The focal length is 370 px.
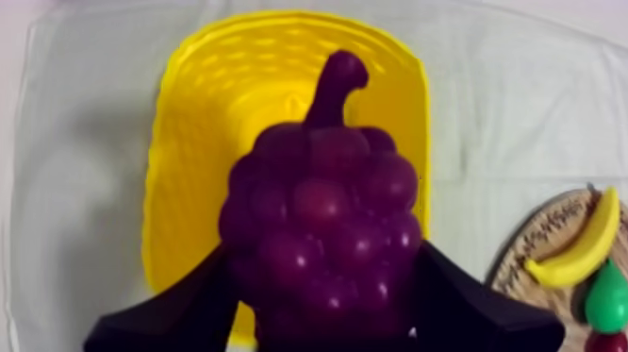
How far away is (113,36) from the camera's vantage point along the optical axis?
0.355m

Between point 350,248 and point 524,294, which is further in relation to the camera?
point 524,294

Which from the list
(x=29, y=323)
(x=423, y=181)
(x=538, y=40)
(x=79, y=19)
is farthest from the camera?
(x=538, y=40)

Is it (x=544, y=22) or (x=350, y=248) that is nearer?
(x=350, y=248)

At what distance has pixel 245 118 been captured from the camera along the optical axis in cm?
35.0

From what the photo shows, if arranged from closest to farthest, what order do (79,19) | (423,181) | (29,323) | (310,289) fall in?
(310,289)
(423,181)
(29,323)
(79,19)

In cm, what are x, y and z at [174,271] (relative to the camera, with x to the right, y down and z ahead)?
(-10.0, 6.9, 24.3)

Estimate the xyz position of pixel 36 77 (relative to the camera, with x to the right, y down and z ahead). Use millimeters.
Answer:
(-345, -123, 344)

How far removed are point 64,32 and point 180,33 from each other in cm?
16.9

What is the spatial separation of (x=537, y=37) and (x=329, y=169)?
43.9cm

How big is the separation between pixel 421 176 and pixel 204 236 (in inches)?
7.29

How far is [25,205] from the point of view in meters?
0.327

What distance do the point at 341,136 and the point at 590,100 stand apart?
464 millimetres

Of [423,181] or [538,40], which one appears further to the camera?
[538,40]

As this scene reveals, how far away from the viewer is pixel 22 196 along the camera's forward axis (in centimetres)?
32.7

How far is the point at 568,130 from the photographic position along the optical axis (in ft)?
1.215

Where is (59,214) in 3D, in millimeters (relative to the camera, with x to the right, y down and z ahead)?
(-280, 42, 329)

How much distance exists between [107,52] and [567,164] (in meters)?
0.559

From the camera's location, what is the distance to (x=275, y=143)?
107 millimetres

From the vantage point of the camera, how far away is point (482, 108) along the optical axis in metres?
0.366

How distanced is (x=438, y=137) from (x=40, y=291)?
478 mm

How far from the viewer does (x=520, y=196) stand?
0.357 metres

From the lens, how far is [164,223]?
9.38 inches
